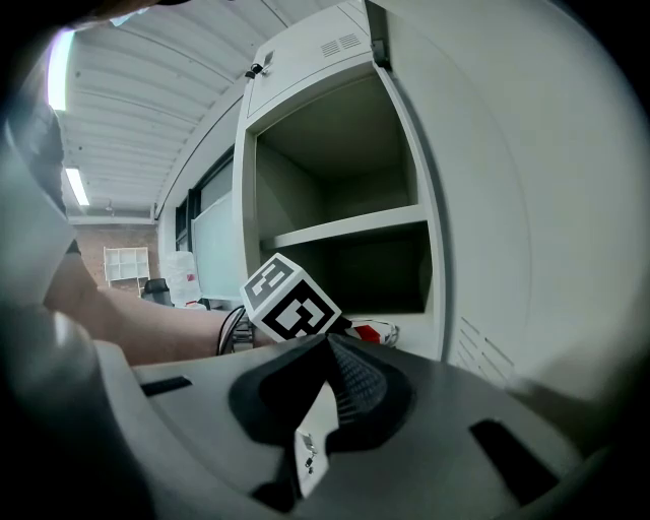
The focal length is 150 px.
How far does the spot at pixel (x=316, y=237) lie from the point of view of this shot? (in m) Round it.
0.23
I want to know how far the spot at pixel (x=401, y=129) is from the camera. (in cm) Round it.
23
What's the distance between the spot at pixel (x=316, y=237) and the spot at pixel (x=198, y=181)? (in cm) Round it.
313
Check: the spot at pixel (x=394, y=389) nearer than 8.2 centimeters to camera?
Yes.
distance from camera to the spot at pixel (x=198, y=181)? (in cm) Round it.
202
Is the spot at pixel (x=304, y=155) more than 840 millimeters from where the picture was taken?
No.
